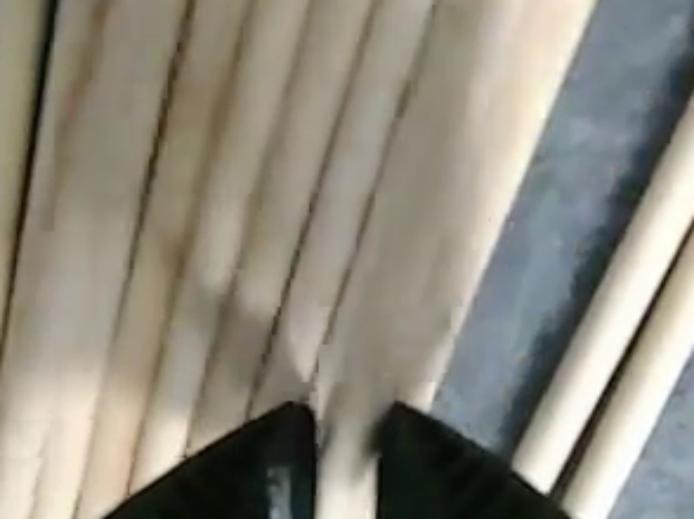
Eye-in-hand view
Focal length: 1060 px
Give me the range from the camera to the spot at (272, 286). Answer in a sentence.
Along the camera's viewing axis, the spot at (272, 286) is 13.0 cm out.
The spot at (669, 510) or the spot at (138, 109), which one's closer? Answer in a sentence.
Of the spot at (138, 109) and the spot at (669, 510), the lower depth value goes to the spot at (138, 109).
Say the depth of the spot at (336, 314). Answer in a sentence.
From the viewpoint of this photo, the spot at (336, 314) is 13.2 cm away.
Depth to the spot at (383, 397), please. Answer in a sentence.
The camera sees the spot at (383, 397) at a depth of 13.7 cm.
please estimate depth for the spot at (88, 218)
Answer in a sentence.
From the viewpoint of this photo, the spot at (88, 218) is 12.5 cm away.
